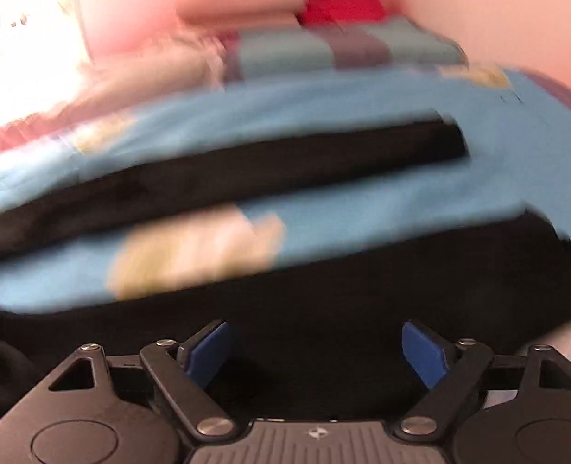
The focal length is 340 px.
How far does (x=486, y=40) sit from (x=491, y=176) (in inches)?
29.26

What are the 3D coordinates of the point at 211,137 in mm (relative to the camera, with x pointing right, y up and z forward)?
(-80, 101, 356)

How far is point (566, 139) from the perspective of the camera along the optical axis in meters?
0.286

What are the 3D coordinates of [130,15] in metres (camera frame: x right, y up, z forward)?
(-0.695, 0.938, 1.183)

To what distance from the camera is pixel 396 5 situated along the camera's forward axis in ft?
3.733

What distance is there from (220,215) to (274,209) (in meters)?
0.040

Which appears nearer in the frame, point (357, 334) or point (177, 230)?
point (357, 334)

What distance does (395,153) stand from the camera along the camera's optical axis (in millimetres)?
265

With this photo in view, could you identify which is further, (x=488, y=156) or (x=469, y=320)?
(x=488, y=156)

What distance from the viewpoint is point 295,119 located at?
0.362 m

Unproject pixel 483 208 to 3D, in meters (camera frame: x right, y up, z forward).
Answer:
(0.144, 0.018, 0.223)

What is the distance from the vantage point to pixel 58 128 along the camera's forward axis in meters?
0.816

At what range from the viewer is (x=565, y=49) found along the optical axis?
45.2 centimetres

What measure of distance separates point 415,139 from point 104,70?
1.085 metres

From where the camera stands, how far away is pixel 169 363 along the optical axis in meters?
0.082

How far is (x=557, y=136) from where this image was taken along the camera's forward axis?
291 millimetres

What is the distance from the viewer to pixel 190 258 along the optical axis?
0.219 m

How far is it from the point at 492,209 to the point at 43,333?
1.014ft

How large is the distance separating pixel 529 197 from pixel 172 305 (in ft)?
0.880

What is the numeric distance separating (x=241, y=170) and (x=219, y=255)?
3.60 inches

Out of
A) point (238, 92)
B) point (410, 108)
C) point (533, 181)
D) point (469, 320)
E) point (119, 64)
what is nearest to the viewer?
point (469, 320)

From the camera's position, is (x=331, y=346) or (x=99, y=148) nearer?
(x=331, y=346)

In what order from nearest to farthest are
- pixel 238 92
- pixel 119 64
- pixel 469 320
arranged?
pixel 469 320
pixel 238 92
pixel 119 64
